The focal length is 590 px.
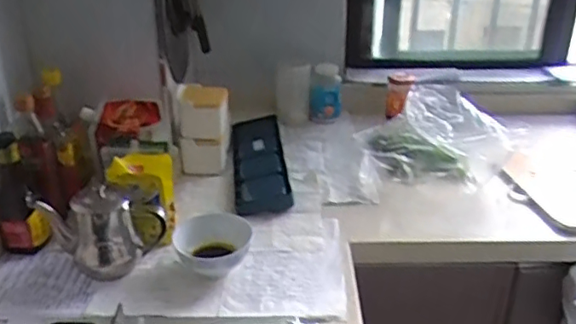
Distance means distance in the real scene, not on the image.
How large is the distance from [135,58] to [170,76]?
74mm

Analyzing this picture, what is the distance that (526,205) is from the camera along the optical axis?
1.101 m

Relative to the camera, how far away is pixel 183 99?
1117 mm

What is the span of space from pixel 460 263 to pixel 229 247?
0.421m

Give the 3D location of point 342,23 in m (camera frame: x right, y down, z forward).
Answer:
(0.126, -0.321, 1.375)

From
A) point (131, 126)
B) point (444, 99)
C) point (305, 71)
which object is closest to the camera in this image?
point (131, 126)

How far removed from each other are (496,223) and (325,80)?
538 millimetres

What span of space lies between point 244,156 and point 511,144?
1.728ft

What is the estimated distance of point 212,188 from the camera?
1158mm

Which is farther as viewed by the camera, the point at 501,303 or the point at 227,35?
the point at 227,35

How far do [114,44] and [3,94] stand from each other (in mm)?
213

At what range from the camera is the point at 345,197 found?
3.683ft

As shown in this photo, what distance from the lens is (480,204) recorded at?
111.6 cm

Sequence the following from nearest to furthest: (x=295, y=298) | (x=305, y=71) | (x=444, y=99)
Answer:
(x=295, y=298)
(x=444, y=99)
(x=305, y=71)

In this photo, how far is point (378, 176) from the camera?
1.146m

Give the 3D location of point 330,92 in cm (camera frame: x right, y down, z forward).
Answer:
(9.9, -16.3, 139.1)

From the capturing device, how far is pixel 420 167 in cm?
114.6

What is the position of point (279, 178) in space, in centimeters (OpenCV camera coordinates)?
(-1.7, 3.1, 111.8)

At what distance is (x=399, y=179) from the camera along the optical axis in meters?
1.136

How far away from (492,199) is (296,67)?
0.500m

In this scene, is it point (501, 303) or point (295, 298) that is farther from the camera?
point (501, 303)

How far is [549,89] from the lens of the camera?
1.495 metres

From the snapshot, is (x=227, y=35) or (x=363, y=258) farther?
(x=227, y=35)
